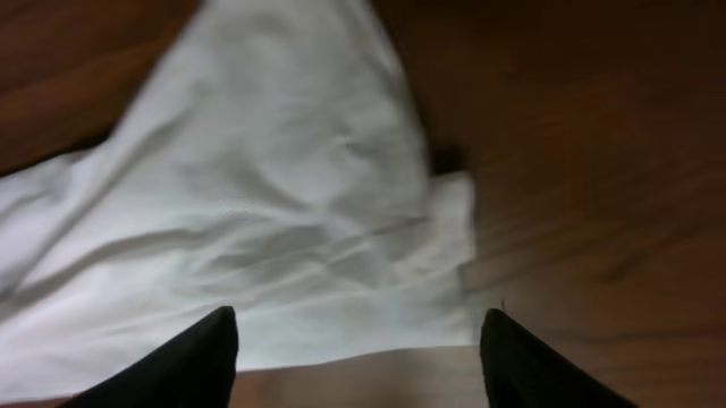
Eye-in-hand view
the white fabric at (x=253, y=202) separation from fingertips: 0.12m.
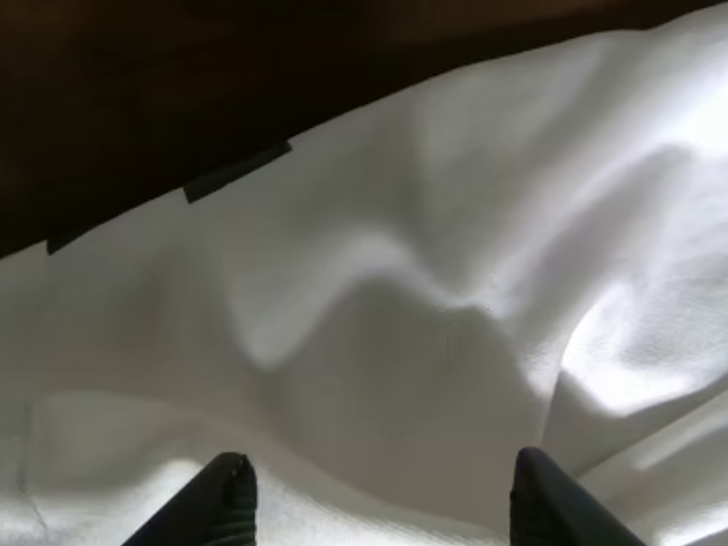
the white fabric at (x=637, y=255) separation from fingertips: 0.07m.
